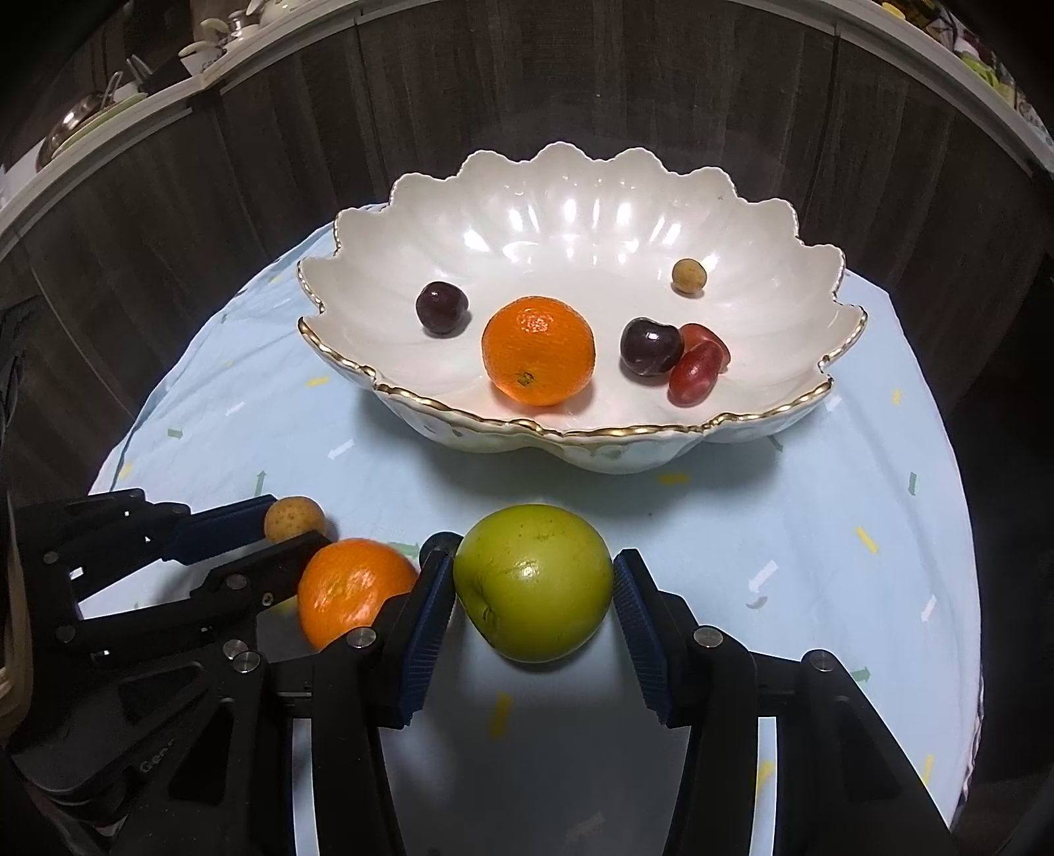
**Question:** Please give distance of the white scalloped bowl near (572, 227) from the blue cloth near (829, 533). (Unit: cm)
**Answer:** ~25.9 cm

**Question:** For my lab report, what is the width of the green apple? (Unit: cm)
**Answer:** 4.4 cm wide.

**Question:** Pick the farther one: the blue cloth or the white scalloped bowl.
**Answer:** My answer is the white scalloped bowl.

